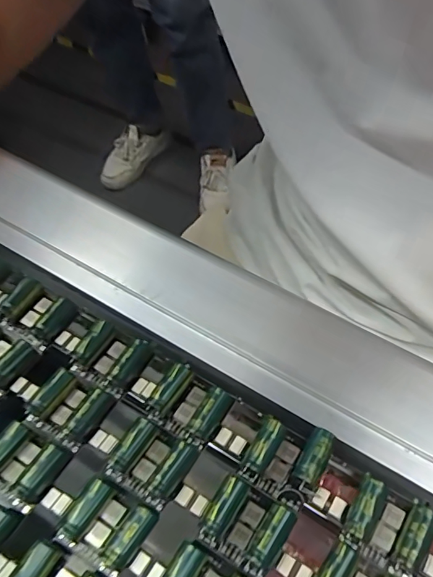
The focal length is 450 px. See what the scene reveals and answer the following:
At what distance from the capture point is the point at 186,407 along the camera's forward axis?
18.1 centimetres

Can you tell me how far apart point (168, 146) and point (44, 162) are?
1.337 feet

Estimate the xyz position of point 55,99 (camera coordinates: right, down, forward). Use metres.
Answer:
(-0.338, -0.401, 1.040)

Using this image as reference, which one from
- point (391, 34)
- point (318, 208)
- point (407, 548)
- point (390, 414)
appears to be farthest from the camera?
point (390, 414)

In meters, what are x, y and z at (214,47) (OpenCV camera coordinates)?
(0.001, -0.526, 1.044)

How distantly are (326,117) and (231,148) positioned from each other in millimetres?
1001

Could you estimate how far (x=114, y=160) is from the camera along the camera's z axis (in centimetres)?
129.7

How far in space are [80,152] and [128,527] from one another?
3.717 feet

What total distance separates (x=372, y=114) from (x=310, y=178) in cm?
5.3

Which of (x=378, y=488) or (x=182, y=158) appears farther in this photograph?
(x=182, y=158)

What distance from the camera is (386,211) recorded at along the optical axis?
0.289 metres

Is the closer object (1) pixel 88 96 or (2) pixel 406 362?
(2) pixel 406 362

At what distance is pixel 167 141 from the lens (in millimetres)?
1336

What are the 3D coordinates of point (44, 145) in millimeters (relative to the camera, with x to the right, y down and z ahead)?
(-359, -300, 1024)

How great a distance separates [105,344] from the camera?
0.646ft

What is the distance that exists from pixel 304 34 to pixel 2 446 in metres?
0.247

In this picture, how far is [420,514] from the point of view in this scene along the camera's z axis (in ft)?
0.478

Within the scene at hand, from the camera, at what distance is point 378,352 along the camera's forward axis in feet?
1.312

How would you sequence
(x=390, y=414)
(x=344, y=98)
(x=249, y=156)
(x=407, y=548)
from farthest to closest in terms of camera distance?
(x=249, y=156), (x=390, y=414), (x=344, y=98), (x=407, y=548)

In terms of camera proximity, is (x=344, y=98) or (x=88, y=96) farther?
(x=88, y=96)

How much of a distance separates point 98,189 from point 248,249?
3.118 ft

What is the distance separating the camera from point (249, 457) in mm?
164

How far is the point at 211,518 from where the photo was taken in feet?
0.504
